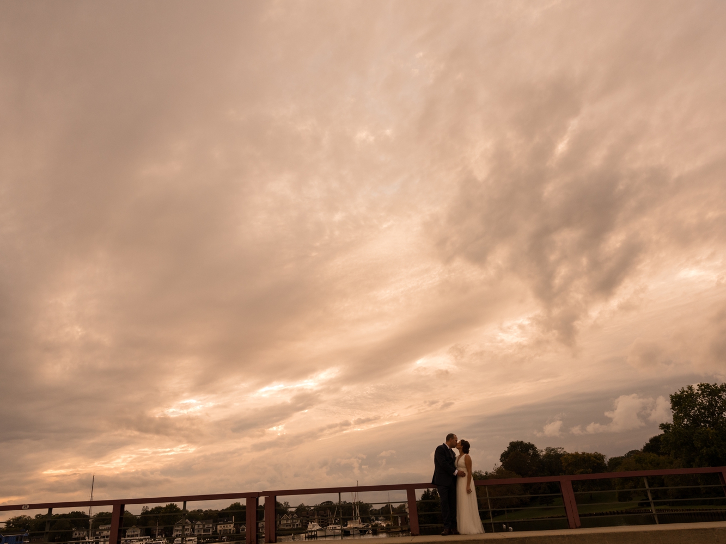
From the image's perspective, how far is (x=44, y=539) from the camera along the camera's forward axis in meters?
9.05

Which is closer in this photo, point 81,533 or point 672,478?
point 81,533

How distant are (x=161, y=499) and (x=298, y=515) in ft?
9.19

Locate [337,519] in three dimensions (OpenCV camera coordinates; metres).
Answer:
(-0.51, 4.99, 9.48)

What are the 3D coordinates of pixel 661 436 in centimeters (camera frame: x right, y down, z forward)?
(3920, 2149, 6080)

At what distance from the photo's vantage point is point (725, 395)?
56536 millimetres

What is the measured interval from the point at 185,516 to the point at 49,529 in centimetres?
243

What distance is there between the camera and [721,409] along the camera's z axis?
5661 centimetres

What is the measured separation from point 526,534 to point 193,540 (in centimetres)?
646

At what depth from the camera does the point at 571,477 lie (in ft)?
31.2

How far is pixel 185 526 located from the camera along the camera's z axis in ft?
30.9

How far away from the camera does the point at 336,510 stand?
9.50 metres

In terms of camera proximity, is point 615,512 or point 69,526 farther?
point 615,512

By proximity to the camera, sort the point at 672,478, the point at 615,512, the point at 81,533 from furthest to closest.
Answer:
the point at 615,512 → the point at 672,478 → the point at 81,533

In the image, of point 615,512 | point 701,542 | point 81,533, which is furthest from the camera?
point 615,512

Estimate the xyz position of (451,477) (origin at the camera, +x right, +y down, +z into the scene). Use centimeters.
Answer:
(182, 420, 956)

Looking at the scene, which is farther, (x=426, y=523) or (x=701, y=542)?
(x=426, y=523)

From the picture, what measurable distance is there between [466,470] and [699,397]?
63604 mm

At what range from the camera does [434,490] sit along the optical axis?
12527 millimetres

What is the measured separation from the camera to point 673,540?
783 centimetres

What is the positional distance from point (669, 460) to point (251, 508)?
8591 centimetres

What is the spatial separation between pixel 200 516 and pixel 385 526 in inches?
147

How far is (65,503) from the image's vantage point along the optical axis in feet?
30.6
